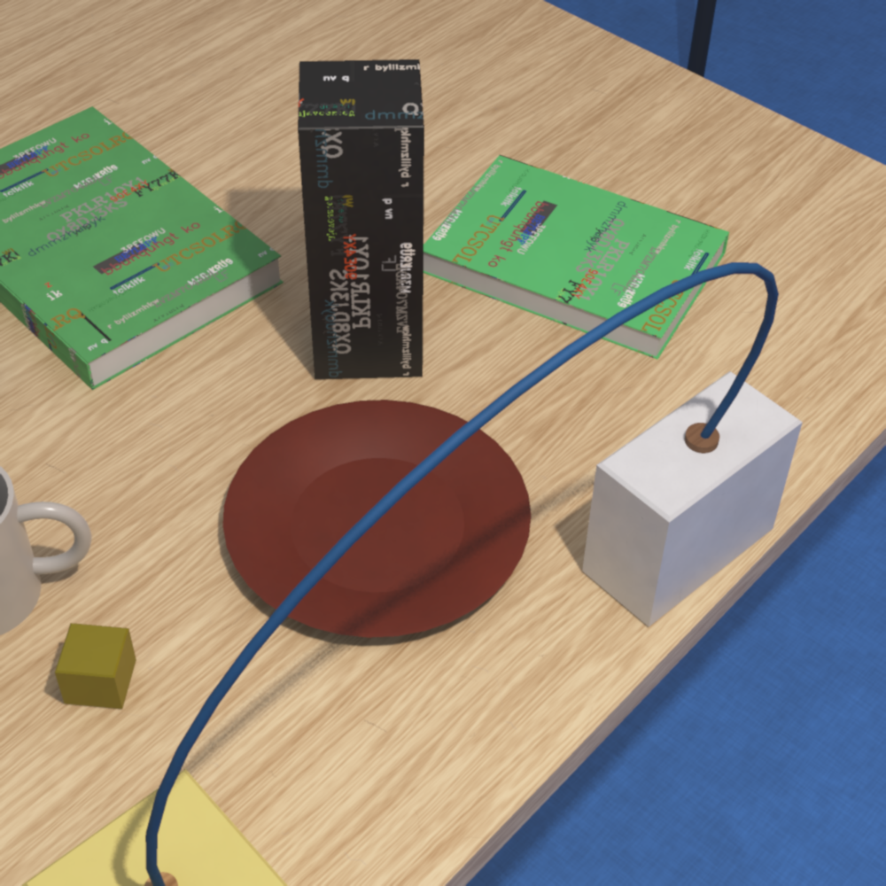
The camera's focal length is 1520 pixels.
1. Estimate the camera's range to the plate at column 408, row 548.
93.2 centimetres
2. Which of the spot at column 44, row 301 and the spot at column 800, row 423 is the camera farther from?
the spot at column 44, row 301
3. What distance separates the box at column 363, row 215 from the camera?
93.1 centimetres
4. What's the as-the-crow-flies distance from the spot at column 877, row 410 to the spot at column 681, row 394?
13.1 centimetres
5. Of the cube at column 96, row 665 and the spot at column 681, row 394, which is a longer way from the camera?
the spot at column 681, row 394
6. Depth to the spot at column 107, row 330, please.
102.7 centimetres
7. depth from camera for the book at column 572, row 252
109.5 centimetres
